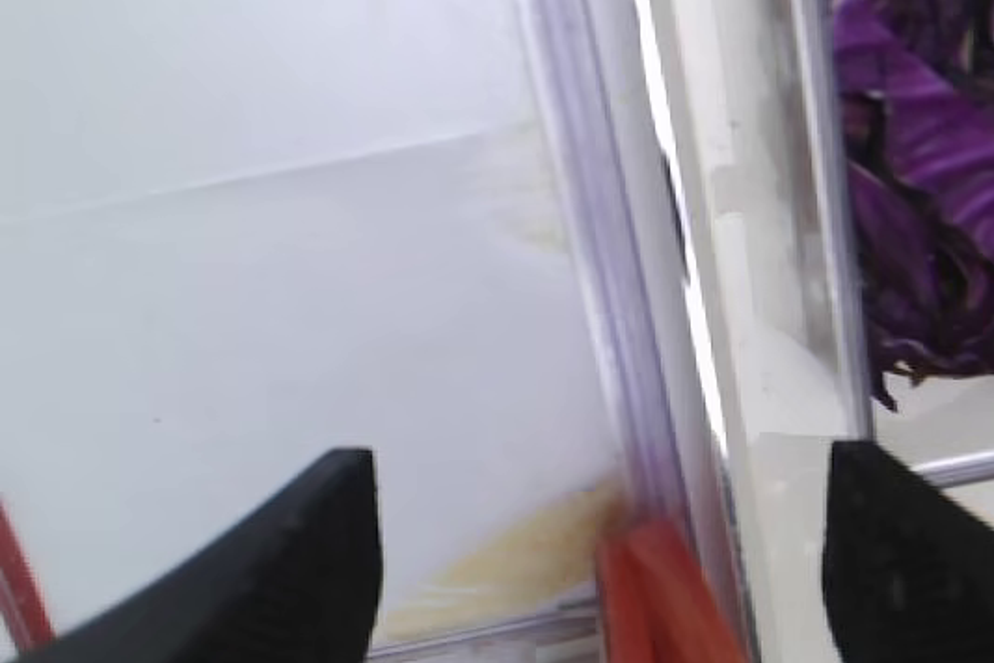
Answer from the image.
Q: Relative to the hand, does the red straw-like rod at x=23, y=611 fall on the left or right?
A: Left for the red straw-like rod at x=23, y=611.
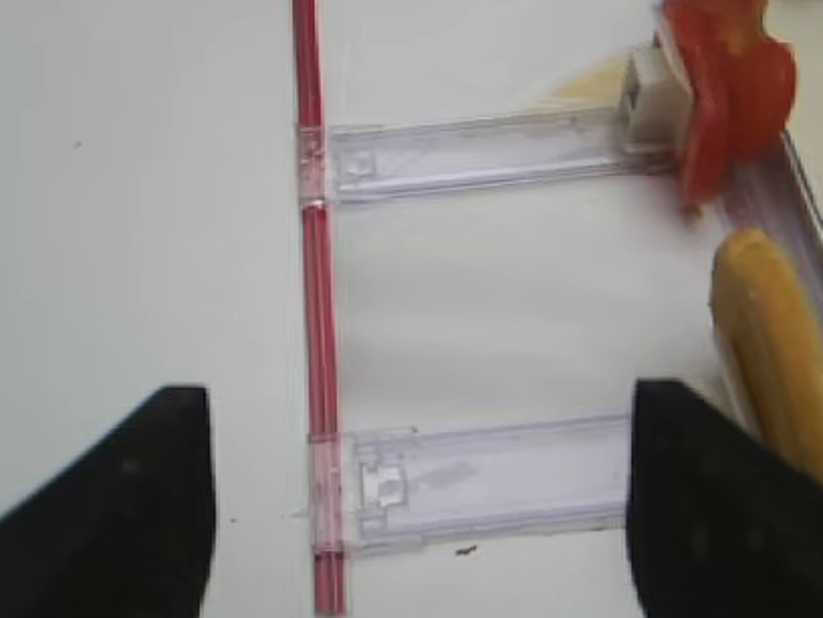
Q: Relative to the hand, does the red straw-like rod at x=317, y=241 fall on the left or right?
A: Left for the red straw-like rod at x=317, y=241.
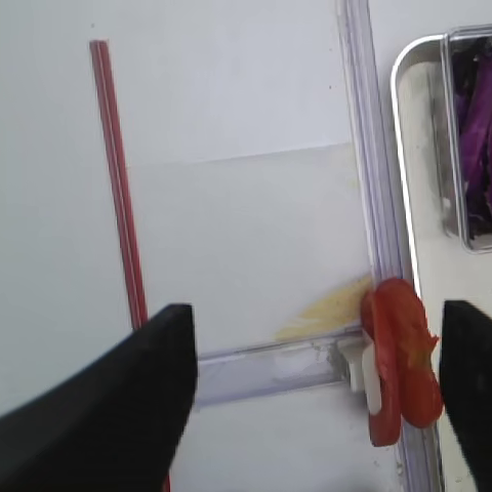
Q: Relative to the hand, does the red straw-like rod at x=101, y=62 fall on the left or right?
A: Left for the red straw-like rod at x=101, y=62.
